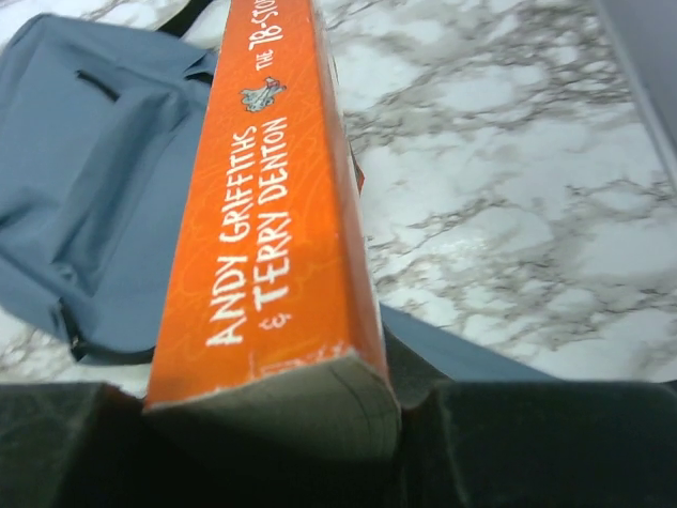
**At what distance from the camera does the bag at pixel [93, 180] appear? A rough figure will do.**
40 centimetres

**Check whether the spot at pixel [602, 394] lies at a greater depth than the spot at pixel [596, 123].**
no

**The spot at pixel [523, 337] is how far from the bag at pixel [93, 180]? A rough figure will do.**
44 centimetres

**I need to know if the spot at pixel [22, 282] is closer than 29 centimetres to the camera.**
no

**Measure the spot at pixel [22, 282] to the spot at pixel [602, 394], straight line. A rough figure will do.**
51 centimetres

